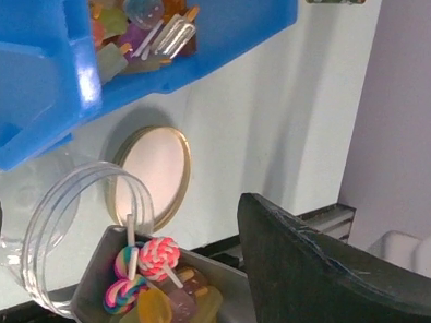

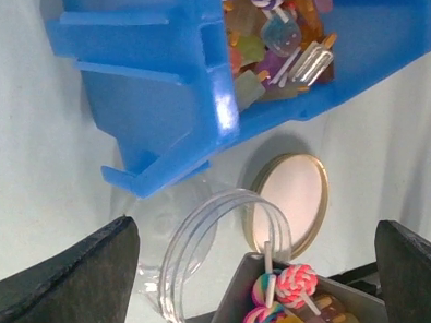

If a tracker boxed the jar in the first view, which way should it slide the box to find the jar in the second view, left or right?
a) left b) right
b)
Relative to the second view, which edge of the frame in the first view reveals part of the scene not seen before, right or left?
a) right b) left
a)
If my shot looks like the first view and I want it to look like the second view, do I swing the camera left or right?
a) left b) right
a)
